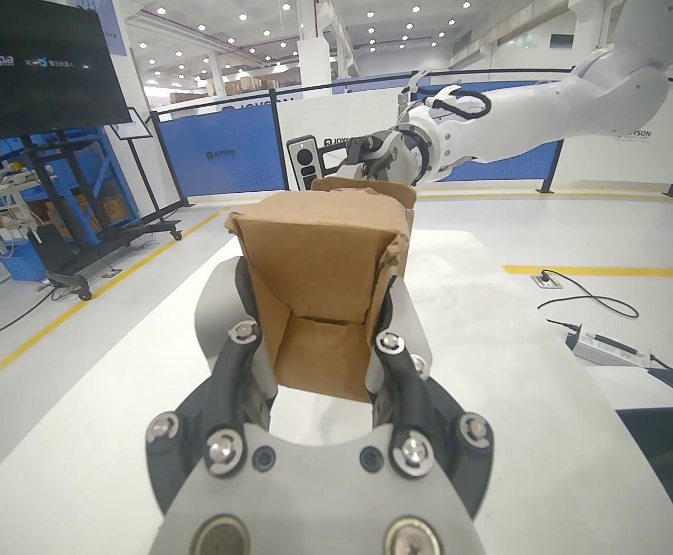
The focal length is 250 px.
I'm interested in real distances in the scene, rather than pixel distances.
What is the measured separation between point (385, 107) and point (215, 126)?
1882 mm

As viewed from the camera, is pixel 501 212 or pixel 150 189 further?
pixel 150 189

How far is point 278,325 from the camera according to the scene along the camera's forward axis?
13.8 cm

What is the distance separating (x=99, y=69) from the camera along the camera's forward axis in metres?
1.67

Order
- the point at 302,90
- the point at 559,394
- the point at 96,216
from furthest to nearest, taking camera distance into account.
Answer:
the point at 302,90
the point at 96,216
the point at 559,394

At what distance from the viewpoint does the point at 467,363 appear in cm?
28.6

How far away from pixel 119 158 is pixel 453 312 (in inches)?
131.78

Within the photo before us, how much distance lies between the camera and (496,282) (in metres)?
0.42

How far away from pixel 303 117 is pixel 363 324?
3009mm

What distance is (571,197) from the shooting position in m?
2.31

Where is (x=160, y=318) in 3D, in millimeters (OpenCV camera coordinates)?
(-254, 57, 388)

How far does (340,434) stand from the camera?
22.9 cm

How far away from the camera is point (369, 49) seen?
4851 millimetres

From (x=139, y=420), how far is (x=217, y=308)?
0.25m

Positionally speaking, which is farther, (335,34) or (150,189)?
(335,34)

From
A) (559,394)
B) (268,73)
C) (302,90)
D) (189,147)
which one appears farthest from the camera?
(268,73)

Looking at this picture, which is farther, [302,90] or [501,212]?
[302,90]

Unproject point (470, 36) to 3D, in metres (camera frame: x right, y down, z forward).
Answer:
(2.855, -4.696, 4.399)

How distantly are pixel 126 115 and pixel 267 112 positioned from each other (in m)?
1.31

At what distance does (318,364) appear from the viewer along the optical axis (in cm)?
13.1

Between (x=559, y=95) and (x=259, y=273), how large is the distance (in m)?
0.39

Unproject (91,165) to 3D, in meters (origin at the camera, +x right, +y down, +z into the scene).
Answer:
(-2.122, -1.072, 2.173)

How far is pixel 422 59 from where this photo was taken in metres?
4.76
